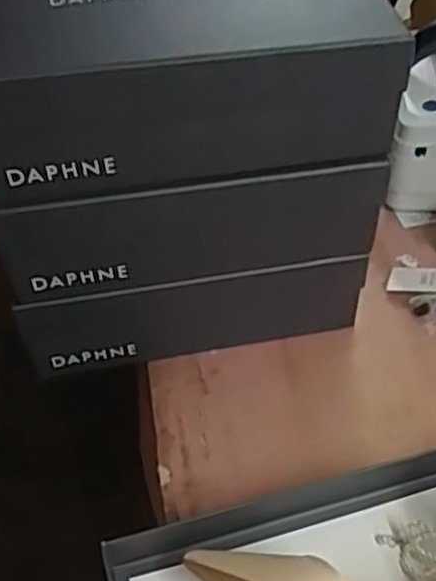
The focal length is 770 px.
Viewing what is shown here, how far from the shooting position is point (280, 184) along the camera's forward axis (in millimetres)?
581

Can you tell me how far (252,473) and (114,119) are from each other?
298 millimetres

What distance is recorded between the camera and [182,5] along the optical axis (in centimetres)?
55.5

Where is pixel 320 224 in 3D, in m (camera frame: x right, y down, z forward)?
(0.083, -0.053, 0.621)

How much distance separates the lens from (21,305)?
2.021 feet

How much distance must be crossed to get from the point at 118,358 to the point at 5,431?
901mm

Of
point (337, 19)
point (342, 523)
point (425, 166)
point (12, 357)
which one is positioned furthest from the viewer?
point (12, 357)

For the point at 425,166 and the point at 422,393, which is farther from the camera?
the point at 425,166

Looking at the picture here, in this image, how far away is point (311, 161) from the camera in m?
0.574

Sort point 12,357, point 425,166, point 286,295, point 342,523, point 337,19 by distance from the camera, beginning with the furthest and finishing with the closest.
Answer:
1. point 12,357
2. point 425,166
3. point 286,295
4. point 342,523
5. point 337,19

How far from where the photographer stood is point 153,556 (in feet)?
1.834

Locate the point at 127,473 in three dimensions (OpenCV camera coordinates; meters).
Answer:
(-0.180, 0.364, 1.516)

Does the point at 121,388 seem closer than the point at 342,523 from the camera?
No

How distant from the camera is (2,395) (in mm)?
1504

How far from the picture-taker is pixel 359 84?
0.533 metres

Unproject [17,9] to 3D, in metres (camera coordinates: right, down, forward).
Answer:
(-0.134, -0.188, 0.540)

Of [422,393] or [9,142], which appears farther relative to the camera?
[422,393]

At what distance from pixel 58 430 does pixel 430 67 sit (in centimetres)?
102.6

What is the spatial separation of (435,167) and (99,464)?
0.988 m

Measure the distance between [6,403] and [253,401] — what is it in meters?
0.951

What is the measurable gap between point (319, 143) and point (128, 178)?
5.52 inches

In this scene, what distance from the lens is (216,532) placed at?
56.3 cm

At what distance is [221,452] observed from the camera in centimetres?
64.0
